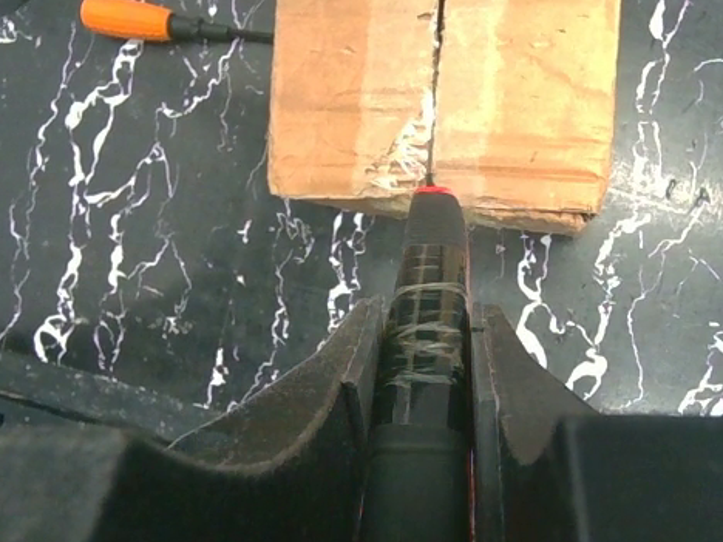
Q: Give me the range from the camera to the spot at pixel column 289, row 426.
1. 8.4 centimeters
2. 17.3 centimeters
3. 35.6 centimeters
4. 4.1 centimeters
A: 1.
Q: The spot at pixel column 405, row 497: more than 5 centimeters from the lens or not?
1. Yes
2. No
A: 1.
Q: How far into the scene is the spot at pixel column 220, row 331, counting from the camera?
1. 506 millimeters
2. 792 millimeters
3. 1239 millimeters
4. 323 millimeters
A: 1.
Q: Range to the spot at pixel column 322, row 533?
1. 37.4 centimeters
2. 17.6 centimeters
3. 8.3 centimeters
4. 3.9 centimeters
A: 3.
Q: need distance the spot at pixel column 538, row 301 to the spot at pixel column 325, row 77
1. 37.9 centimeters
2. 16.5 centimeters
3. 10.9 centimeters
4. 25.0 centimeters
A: 4.
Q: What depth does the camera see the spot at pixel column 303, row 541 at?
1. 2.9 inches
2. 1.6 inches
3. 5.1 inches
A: 1.
